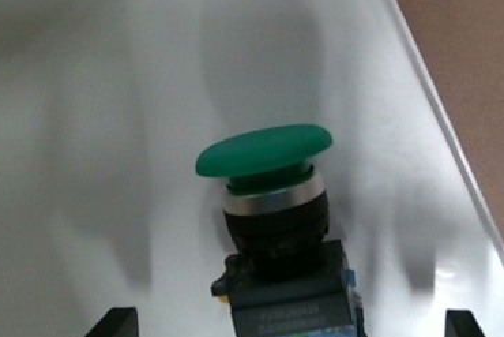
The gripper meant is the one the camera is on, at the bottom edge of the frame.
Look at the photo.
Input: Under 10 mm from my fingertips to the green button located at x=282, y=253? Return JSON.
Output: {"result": false}
